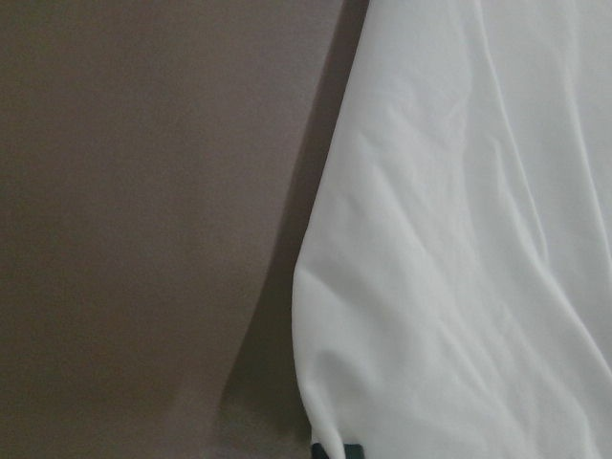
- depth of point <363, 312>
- 0.165 metres
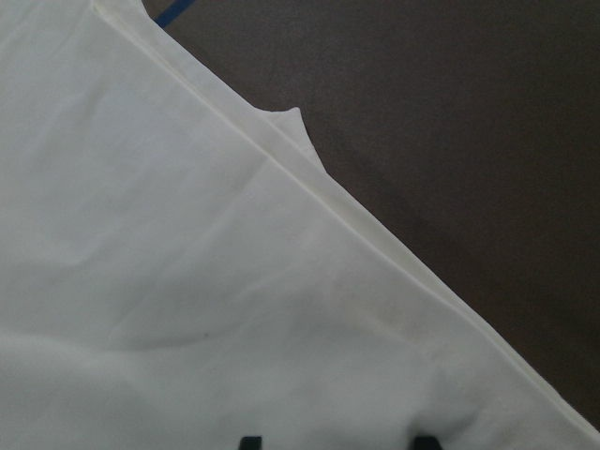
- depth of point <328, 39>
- 0.213 metres
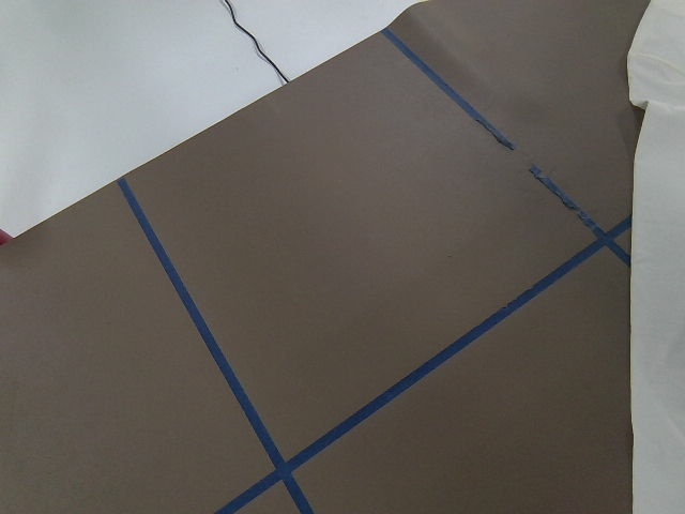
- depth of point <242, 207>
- 0.580 metres
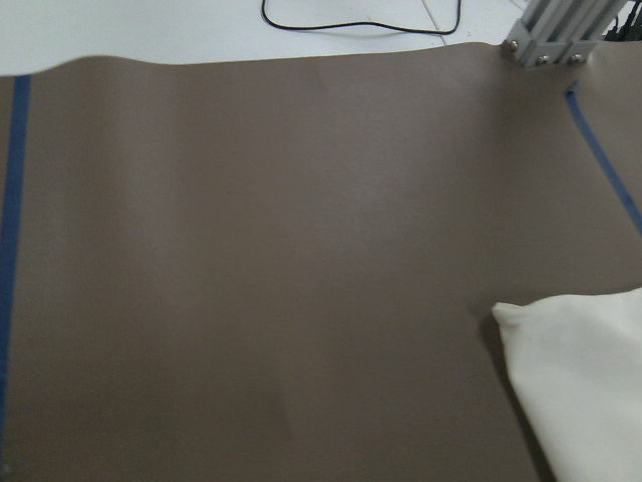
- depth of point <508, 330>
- 0.295 metres
